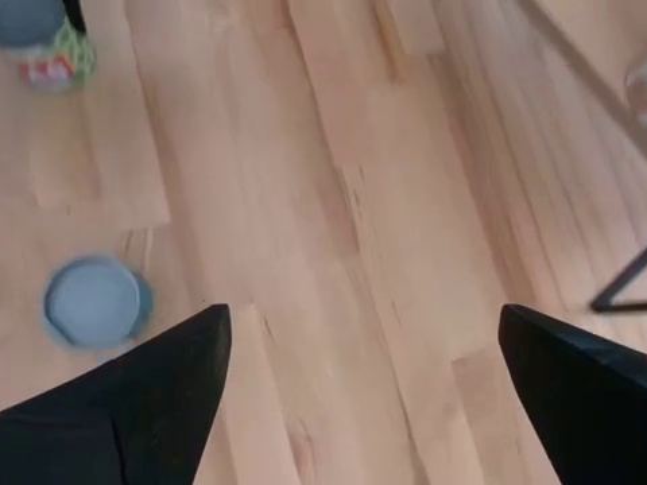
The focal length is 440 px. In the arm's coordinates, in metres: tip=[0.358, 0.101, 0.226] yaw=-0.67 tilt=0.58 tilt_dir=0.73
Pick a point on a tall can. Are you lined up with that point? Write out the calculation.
Tall can: at (27, 27)
Where the gripper would land: (310, 332)
Offset right in the image ≈ -0.205 m
Offset up in the image ≈ 0.206 m
Image right, in the arm's axes = (cos(yaw), sin(yaw)) = (cos(-0.67), sin(-0.67)) = (0.784, -0.621)
Image up, in the arm's axes = (-sin(yaw), cos(yaw)) = (0.621, 0.784)
Move = offset right × image right + offset up × image up = -0.205 × (0.784, -0.621) + 0.206 × (0.621, 0.784) = (-0.033, 0.289) m
Target = tip + move = (0.358, 0.101) + (-0.033, 0.289) = (0.325, 0.390) m
Distance to move = √((-0.033)² + 0.289²) = 0.291 m
Lined up (within 0.02 m)? 0.291 ≥ 0.02, so no
